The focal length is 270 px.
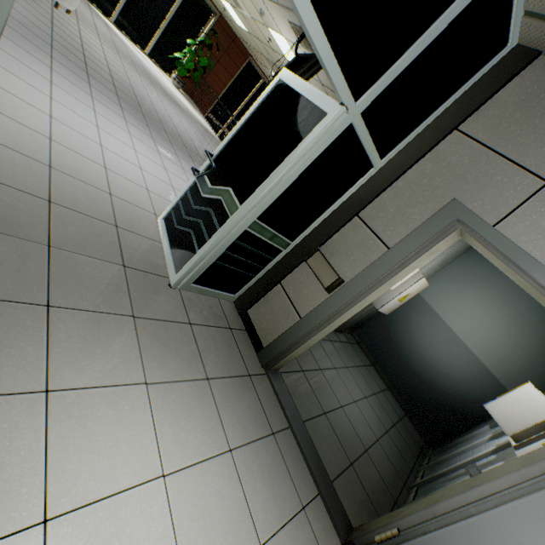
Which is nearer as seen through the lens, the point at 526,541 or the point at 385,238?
the point at 526,541

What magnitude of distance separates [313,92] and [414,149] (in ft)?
3.26

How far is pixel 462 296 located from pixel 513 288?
0.73m

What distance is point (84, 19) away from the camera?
7.23 metres

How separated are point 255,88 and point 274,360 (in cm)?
1549

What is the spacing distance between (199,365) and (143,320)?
54 cm

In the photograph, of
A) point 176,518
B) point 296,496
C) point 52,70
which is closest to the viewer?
point 176,518

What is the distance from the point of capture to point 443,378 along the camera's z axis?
4891 mm

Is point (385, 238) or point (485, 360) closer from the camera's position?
point (385, 238)

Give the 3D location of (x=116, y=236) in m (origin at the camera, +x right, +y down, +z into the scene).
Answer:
(-1.36, -0.31, 2.37)

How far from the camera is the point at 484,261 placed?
4.97m

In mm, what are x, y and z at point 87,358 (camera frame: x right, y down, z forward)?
(-1027, 475, 1512)

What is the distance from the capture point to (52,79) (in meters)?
3.47

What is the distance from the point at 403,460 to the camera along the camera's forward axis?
3.66 metres

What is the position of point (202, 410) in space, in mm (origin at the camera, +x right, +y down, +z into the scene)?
(-474, 933, 1837)

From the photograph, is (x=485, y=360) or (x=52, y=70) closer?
(x=52, y=70)

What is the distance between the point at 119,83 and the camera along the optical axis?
5.64 meters

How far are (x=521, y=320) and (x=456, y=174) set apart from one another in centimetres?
388

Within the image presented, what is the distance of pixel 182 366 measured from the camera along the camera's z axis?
1963 mm

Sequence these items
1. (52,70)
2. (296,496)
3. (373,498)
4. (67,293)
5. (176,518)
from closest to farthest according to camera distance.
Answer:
(176,518)
(67,293)
(296,496)
(373,498)
(52,70)

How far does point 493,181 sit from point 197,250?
2.35 metres

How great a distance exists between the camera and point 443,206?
210 centimetres

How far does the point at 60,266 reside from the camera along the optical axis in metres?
1.77
